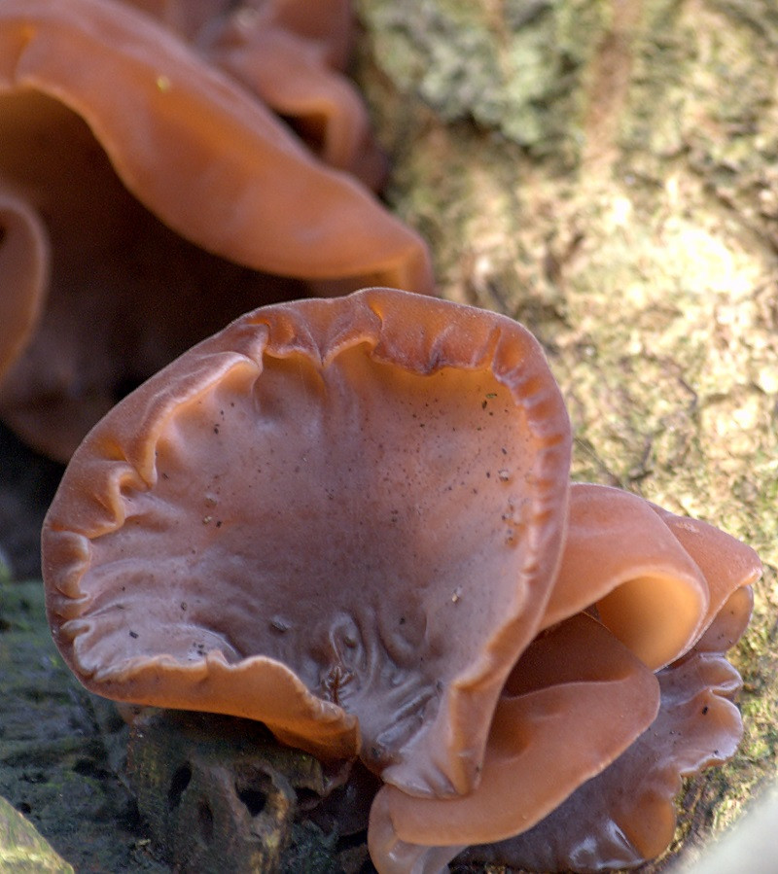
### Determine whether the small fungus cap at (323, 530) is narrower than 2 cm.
Nope

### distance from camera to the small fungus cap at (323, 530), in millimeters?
Around 145 mm.

